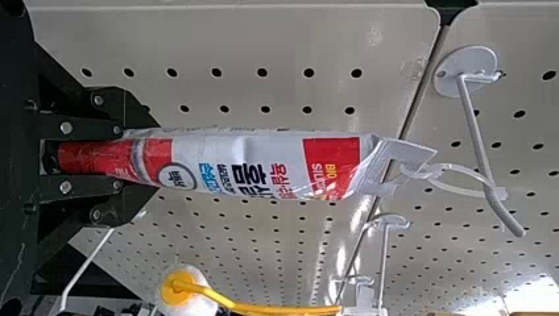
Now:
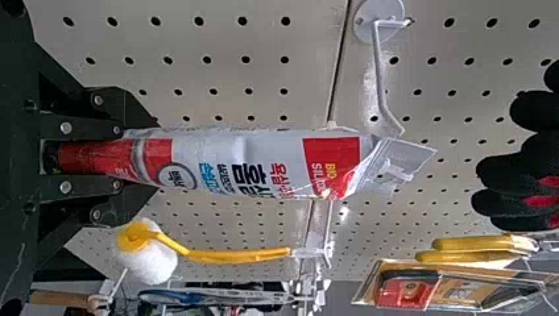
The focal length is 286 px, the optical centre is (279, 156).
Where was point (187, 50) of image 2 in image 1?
[246, 100]
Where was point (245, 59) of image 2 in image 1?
[306, 109]
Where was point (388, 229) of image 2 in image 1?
[438, 274]
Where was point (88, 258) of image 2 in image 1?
[123, 280]
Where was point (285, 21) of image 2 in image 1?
[356, 73]
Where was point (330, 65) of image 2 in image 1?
[399, 116]
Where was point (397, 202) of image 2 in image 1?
[453, 249]
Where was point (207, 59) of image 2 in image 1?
[265, 109]
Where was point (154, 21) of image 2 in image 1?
[214, 72]
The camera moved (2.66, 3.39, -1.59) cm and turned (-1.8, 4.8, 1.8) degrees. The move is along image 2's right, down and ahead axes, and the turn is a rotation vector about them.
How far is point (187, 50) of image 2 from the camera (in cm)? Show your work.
In image 1: (246, 100)
Lens distortion: small
Without the rotation = (246, 100) rotated by (1.8, -4.8, -1.8) degrees = (219, 91)
Shift in y = 91 - 50 = 41 px
Pixels from centre = 91 - 156 = -65 px
Depth = (focal length * move down - pixels from centre * move ahead) / shift = (286 * 3.39 - (-65) * (-1.59)) / 41 = (969.54 - 103.35) / 41 = 866.19 / 41 = 21.1 cm
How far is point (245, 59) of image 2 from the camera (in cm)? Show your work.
In image 1: (306, 109)
Lens distortion: small
Without the rotation = (306, 109) rotated by (1.8, -4.8, -1.8) degrees = (280, 99)
Shift in y = 99 - 59 = 40 px
Pixels from centre = 99 - 156 = -57 px
Depth = (focal length * move down - pixels from centre * move ahead) / shift = (286 * 3.39 - (-57) * (-1.59)) / 40 = (969.54 - 90.63) / 40 = 878.91 / 40 = 22.0 cm
